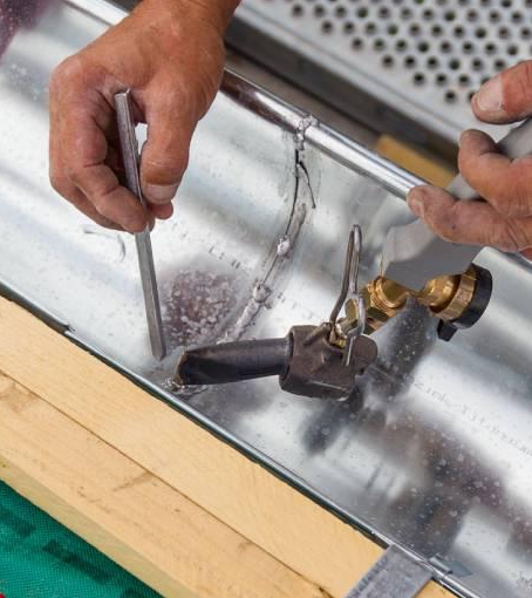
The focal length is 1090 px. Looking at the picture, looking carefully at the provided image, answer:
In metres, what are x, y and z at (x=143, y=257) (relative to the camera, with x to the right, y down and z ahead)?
(-0.12, -0.04, 1.04)

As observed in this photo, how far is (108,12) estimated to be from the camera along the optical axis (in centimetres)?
114

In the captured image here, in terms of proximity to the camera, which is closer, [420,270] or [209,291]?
[420,270]

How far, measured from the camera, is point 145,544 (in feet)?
2.64

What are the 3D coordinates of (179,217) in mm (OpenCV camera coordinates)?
(-95, -90, 1211)

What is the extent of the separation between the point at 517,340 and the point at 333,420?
8.0 inches

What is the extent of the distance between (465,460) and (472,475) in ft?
0.06

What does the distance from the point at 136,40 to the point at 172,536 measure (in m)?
0.45

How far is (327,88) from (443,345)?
636mm

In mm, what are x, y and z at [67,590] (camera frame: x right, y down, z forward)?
(-161, 236, 882)

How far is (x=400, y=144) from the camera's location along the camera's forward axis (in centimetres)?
162

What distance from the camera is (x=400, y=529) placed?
102 cm

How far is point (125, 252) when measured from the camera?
1193 millimetres

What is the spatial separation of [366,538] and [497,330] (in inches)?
13.9

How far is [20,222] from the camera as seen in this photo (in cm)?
122

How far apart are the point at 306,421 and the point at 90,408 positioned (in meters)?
0.28

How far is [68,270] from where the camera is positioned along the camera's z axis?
3.89ft

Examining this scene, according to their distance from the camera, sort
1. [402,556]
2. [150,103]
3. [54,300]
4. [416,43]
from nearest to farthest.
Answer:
[402,556] → [150,103] → [54,300] → [416,43]

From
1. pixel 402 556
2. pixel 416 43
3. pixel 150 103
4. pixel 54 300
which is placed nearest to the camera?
pixel 402 556

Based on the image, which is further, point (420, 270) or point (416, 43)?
point (416, 43)

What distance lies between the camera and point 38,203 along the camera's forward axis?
1230 millimetres

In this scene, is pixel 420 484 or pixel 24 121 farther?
pixel 24 121

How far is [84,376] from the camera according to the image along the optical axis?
90cm
